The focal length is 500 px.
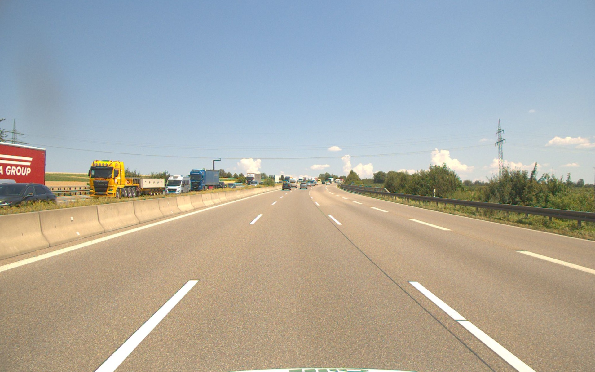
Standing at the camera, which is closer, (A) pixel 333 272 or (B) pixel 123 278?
(B) pixel 123 278

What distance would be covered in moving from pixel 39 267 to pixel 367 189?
6669cm

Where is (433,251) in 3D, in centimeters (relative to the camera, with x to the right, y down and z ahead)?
(317, 158, 1211)

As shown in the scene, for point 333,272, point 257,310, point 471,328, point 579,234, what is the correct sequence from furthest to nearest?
point 579,234
point 333,272
point 257,310
point 471,328

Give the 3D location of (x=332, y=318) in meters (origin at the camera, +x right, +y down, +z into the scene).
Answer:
(0.35, 1.50, 5.83)

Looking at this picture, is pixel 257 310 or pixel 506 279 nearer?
pixel 257 310

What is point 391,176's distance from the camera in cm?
7384

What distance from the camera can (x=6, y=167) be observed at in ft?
102

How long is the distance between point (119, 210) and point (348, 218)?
420 inches

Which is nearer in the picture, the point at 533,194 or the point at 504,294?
the point at 504,294

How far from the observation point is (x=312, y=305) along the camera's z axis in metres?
6.48

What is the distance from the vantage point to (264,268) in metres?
9.27

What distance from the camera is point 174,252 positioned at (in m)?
11.4

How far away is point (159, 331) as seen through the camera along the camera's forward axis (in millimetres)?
5255

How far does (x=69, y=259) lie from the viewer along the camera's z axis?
1020cm

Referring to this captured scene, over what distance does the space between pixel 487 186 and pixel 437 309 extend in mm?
29860

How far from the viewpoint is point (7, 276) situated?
8290 mm

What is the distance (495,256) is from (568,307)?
4871 mm

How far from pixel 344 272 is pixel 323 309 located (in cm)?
275

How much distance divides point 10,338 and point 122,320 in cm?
109

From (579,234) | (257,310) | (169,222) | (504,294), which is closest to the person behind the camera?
(257,310)

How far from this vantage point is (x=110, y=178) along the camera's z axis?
167 feet

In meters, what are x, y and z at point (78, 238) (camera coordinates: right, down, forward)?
(-5.97, 1.40, 13.33)
